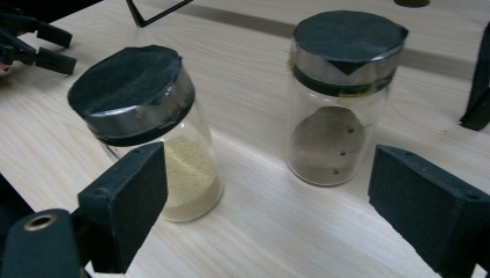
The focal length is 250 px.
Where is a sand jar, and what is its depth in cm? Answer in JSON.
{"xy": [132, 96], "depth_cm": 10.7}
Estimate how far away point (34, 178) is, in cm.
22.0
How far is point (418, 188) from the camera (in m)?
0.069
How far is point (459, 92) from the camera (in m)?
0.244
